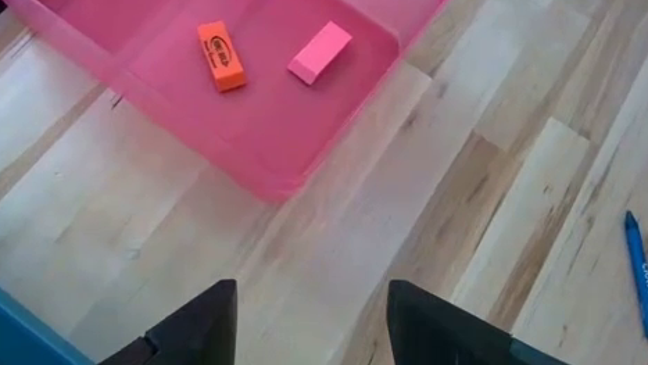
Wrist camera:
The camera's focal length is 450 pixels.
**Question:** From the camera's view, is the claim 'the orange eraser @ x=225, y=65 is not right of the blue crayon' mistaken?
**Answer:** No

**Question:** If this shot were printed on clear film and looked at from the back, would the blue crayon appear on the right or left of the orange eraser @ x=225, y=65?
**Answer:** Left

